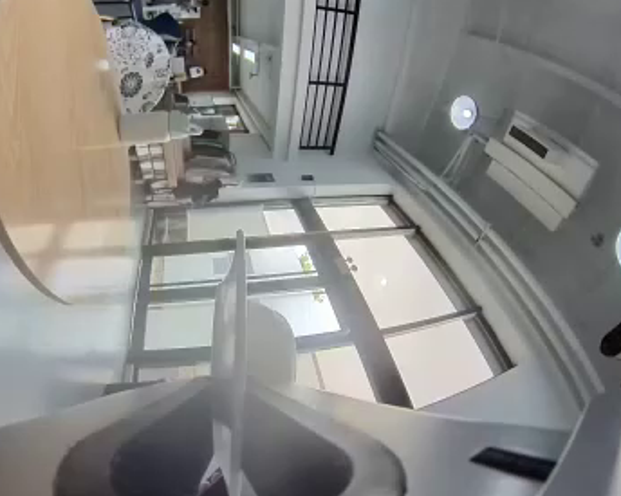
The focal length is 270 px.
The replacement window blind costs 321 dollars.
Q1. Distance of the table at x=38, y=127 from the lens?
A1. 19 cm.

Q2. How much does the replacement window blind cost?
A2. The replacement window blind costs 321 dollars.

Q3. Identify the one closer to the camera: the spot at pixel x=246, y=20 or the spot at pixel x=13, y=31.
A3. The spot at pixel x=13, y=31.

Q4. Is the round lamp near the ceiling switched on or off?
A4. It looks switched on, as it is glowing brightly.

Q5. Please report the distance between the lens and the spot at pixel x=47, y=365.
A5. 99 cm.

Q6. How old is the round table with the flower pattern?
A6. I can't tell how old it is from this photo.

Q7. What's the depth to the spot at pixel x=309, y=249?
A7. 376 cm.

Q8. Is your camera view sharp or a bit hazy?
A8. The view is a bit hazy and soft, with little fine detail.

